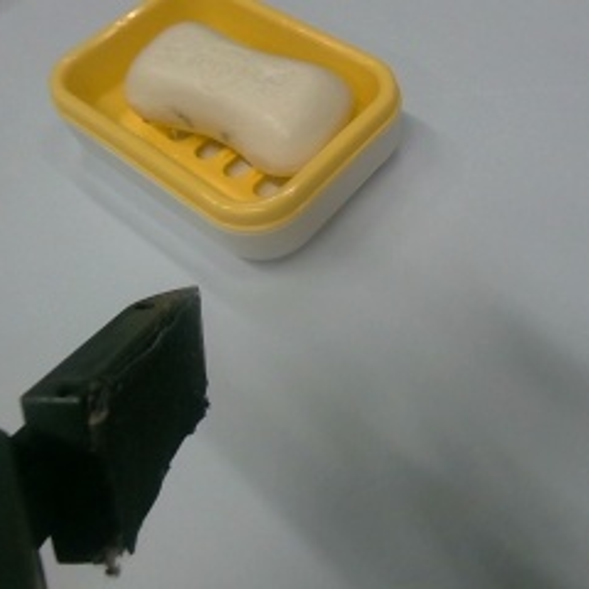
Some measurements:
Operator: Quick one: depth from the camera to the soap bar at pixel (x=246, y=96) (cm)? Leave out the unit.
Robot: 19.9
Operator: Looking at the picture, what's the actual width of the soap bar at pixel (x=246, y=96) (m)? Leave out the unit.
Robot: 0.036
